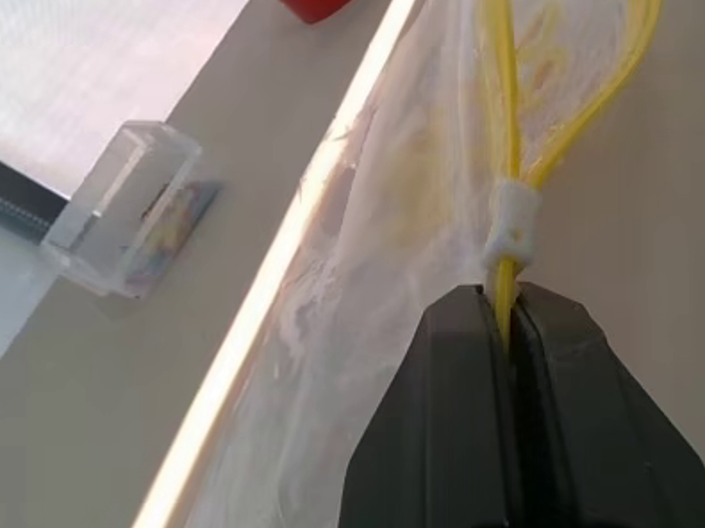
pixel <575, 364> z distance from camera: 0.072 metres.
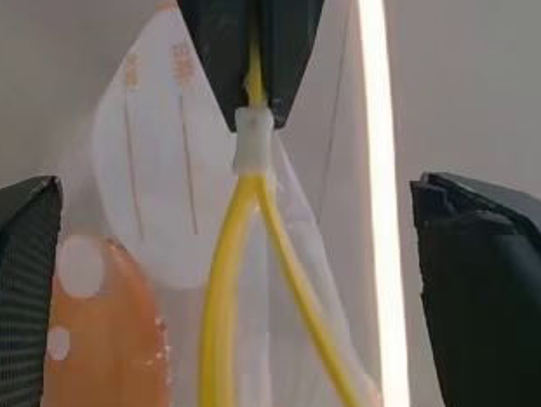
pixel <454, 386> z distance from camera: 0.091 metres.
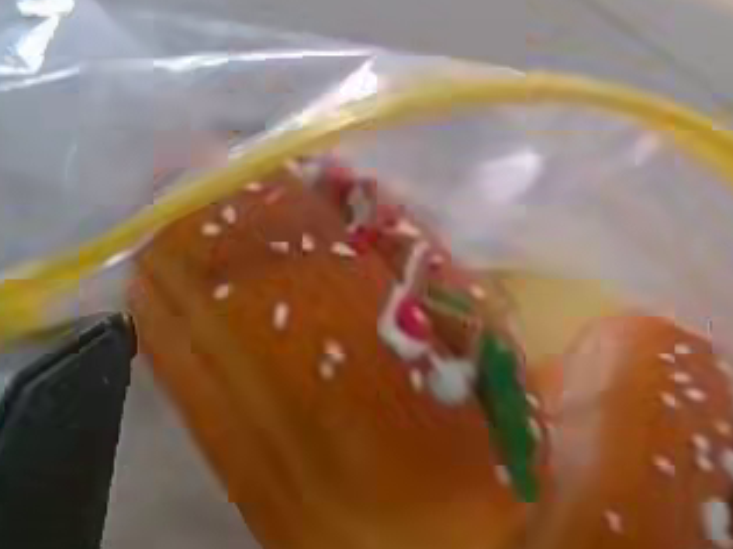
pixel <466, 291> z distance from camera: 0.121 metres.
